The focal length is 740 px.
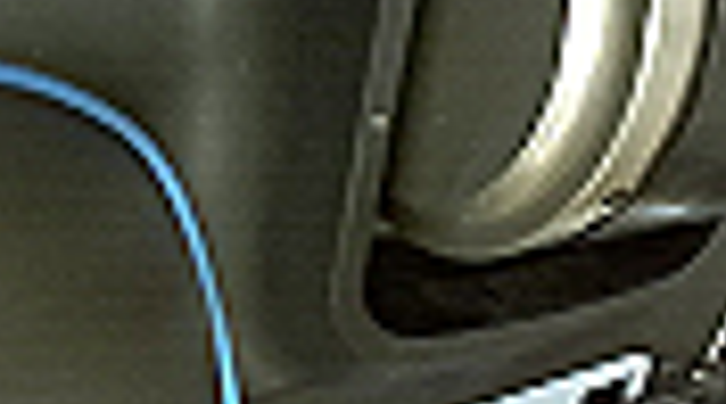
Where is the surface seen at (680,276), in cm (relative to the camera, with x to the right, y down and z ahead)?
(13.6, 3.2, 31.1)

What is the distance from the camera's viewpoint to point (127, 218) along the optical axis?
189 mm

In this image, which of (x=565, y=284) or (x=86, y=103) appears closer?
(x=86, y=103)

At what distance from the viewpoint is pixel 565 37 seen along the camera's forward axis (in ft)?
0.501

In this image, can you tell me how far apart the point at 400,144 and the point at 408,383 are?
108 mm

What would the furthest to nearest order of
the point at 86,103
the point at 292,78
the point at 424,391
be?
the point at 424,391 > the point at 292,78 > the point at 86,103

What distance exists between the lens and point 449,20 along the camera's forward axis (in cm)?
17.9

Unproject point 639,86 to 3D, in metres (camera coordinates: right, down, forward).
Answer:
(0.056, -0.023, 0.149)

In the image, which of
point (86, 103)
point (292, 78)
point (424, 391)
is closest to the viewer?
point (86, 103)

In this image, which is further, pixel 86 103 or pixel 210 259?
pixel 210 259

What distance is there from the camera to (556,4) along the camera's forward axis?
15.4cm

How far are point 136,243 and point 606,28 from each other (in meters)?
0.125

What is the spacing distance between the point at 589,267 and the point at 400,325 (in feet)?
0.362

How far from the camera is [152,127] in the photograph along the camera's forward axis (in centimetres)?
18.8

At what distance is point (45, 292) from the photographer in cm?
18.2

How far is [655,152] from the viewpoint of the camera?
16.2cm

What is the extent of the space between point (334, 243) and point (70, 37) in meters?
0.082

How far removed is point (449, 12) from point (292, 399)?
13.2cm

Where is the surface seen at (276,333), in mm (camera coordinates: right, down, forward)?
(-26, 40, 224)

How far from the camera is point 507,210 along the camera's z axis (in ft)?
0.568

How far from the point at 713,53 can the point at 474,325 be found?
0.407ft

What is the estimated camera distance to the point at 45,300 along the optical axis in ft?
0.598

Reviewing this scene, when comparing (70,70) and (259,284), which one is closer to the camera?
(70,70)
